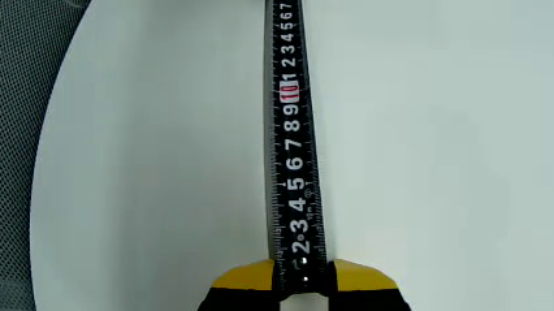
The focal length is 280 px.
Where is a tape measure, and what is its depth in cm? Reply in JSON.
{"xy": [295, 182], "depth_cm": 12.7}
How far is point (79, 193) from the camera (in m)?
0.131
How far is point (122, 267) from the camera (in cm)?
11.8
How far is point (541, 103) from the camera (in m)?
0.164
